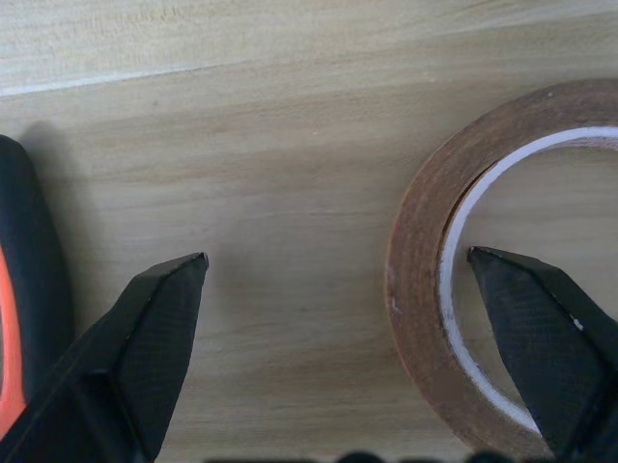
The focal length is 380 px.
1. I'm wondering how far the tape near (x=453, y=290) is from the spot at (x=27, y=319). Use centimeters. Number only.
11.7
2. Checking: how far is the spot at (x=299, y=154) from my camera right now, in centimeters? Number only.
11.4
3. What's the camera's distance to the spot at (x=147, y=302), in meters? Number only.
0.071
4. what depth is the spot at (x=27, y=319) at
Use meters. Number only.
0.102
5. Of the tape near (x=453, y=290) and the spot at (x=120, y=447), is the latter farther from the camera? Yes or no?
No.
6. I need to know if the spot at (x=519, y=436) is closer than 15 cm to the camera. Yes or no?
Yes.
